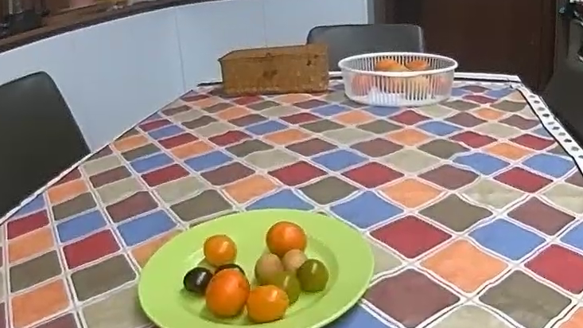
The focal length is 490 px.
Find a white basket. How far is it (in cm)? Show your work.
Pixel: (412, 87)
Opposite edges: (343, 79), (452, 79)
Size in the image = 452 - 343 = 109 px
Real size ~ 23.0 cm
Depth = focal length * real size / size in the image = 490 * 23.0 / 109 = 103.4 cm
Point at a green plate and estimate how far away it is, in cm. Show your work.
Pixel: (341, 245)
Opposite edges: (139, 294), (373, 261)
Size in the image = sqrt((373 - 139)**2 + (294 - 261)**2) = 236 px
Real size ~ 21.7 cm
Depth = focal length * real size / size in the image = 490 * 21.7 / 236 = 45.1 cm
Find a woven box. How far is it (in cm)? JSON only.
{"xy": [266, 69], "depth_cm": 110.5}
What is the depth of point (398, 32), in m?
1.42
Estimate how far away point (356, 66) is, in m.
1.08
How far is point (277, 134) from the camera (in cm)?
85.0
